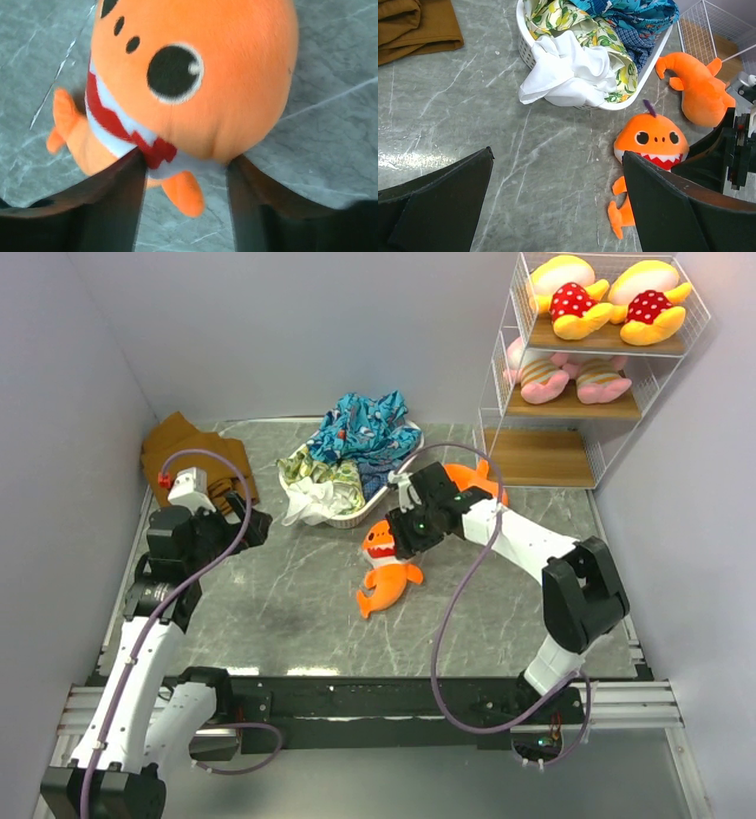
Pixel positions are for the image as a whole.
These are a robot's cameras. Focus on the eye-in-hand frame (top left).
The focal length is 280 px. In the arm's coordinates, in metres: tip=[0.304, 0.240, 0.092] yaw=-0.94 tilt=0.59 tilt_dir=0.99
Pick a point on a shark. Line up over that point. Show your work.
Shark: pixel (198, 53)
Spot straight below the gripper: (185, 151)
Offset right in the picture: about 0.013 m
Offset up in the picture: about 0.054 m
Picture right, in the arm's axes = (cos(yaw), sin(yaw)) = (cos(-0.94), sin(-0.94)) = (0.590, -0.808)
Picture up, in the arm's axes = (-sin(yaw), cos(yaw)) = (0.808, 0.590)
Move = offset right * picture right + offset up * picture up = 0.013 * (0.590, -0.808) + 0.054 * (0.808, 0.590) = (0.051, 0.021) m
Target = tip + move = (0.304, 0.240) + (0.051, 0.021) = (0.355, 0.261) m
Length of the move = sqrt(0.051^2 + 0.021^2) = 0.055 m
Lined up before the move (within 0.02 m)? 0.055 >= 0.02, so no
